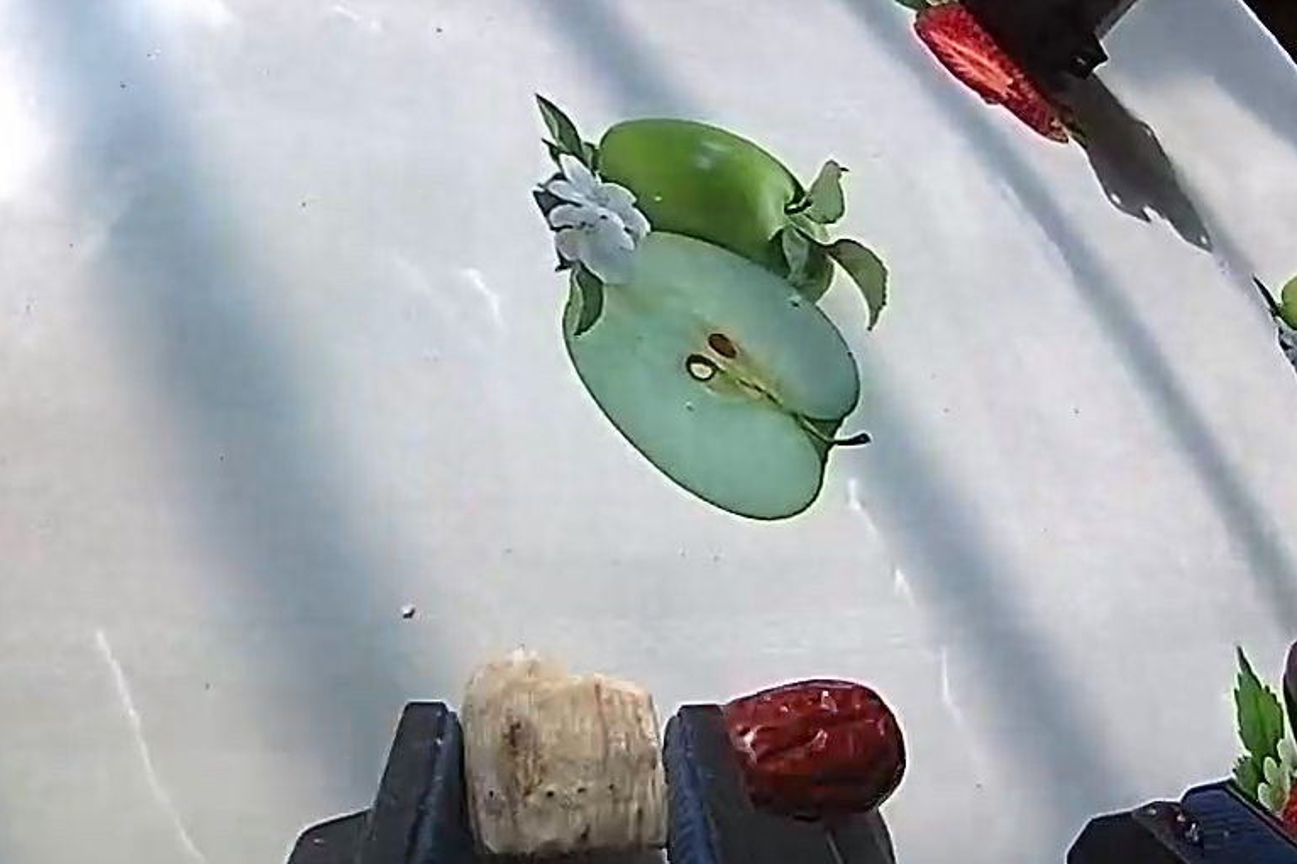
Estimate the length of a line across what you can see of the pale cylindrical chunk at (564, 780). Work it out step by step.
True size ≈ 2.3 cm
Edge pixels: (556, 663), (570, 854)
Size in pixels = sqrt((570 - 556)^2 + (854 - 663)^2) = 192 px
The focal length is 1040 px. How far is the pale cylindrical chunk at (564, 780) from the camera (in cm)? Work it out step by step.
Depth = focal length * true size / size in pixels = 1040 * 2.3 / 192 = 12.5 cm
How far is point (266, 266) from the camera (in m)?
0.155
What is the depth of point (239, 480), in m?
0.138
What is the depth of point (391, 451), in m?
0.148
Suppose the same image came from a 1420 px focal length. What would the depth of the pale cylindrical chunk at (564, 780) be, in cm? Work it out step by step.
Depth = focal length * true size / size in pixels = 1420 * 2.3 / 192 = 17.0 cm
